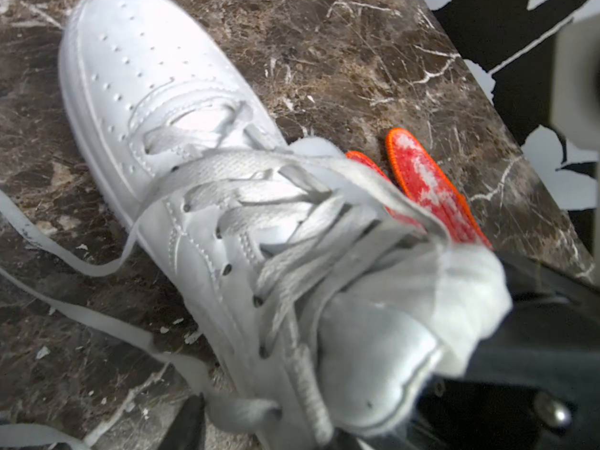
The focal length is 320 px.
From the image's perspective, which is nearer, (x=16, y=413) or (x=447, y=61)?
(x=16, y=413)

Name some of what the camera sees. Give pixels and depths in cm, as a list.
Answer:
- tongue (461, 304): 8.3 cm

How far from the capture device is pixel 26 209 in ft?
0.517

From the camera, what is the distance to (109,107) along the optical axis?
0.132 meters

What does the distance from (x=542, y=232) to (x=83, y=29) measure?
0.539m

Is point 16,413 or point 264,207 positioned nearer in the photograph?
point 264,207

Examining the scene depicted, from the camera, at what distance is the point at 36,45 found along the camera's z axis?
7.50 inches

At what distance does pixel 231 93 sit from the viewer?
14.4 cm

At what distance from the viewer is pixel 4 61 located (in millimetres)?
176

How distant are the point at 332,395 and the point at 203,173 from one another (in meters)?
0.078

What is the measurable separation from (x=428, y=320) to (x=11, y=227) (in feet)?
0.649

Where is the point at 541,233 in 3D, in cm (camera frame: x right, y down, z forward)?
(30.6, 1.0, 47.0)

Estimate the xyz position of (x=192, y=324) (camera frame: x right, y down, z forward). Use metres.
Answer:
(-0.066, 0.056, 0.187)

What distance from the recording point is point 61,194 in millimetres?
170

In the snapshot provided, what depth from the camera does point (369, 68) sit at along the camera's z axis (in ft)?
1.315

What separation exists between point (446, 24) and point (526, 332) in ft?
2.213

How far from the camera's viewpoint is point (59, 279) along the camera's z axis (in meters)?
0.156

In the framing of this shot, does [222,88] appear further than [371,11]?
No
